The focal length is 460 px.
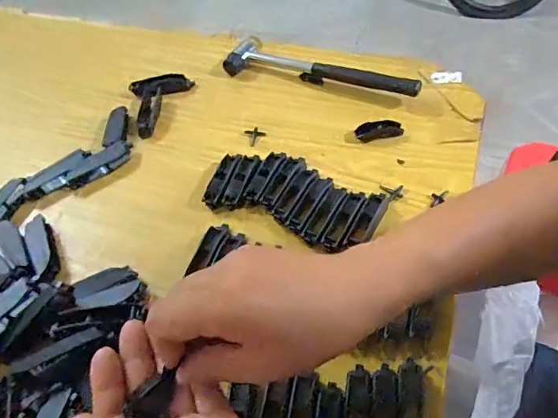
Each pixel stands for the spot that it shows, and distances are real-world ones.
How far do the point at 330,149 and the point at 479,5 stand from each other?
213.1 cm

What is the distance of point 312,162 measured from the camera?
472mm

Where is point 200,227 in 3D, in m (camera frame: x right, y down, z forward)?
(-0.073, 0.017, 0.433)

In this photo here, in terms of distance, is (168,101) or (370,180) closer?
(370,180)

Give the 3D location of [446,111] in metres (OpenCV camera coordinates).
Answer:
(0.188, -0.110, 0.502)

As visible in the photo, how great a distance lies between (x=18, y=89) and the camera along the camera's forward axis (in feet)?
2.033

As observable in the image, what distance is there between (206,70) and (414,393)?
0.465 metres

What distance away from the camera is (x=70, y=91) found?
2.017 feet

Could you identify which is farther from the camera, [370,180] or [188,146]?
[188,146]

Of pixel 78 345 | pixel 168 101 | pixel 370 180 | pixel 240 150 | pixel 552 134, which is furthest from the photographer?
pixel 552 134

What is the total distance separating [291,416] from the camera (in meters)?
0.312

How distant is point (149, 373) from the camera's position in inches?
10.48

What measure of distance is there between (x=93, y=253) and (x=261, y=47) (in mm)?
340

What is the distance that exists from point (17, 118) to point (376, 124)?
17.18 inches

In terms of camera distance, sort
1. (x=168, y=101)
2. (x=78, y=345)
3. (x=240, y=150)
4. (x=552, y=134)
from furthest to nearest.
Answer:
(x=552, y=134) > (x=168, y=101) > (x=240, y=150) > (x=78, y=345)

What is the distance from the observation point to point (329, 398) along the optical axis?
318mm

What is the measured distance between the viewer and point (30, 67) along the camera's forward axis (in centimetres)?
64.7

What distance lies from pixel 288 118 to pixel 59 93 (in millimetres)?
310

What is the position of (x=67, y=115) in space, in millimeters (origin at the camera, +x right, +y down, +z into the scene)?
(-258, -114, 584)

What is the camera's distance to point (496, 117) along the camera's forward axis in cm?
187.2

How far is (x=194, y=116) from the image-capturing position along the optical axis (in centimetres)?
54.3

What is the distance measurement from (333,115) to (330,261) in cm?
29.4

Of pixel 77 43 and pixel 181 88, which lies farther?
pixel 77 43
